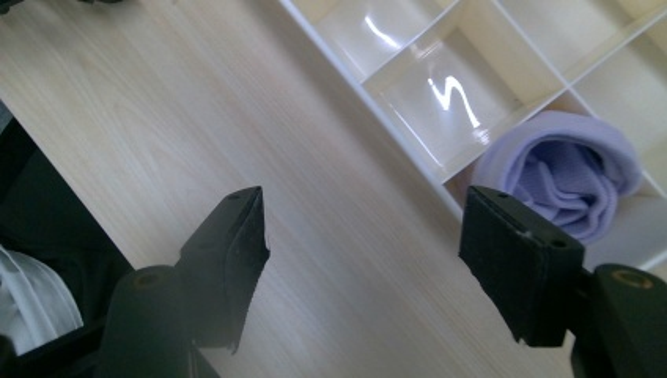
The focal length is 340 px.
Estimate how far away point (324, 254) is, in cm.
21.6
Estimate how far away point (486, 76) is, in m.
0.19
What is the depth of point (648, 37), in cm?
17.1
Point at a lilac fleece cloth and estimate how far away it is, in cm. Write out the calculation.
Location: (563, 163)
Endpoints: (505, 135), (620, 196)
Apparent size = sqrt((620 - 505)^2 + (196 - 135)^2) = 130 px
Real size ≈ 5.1 cm
Depth = focal length * real size / apparent size = 340 * 5.1 / 130 = 13.3 cm
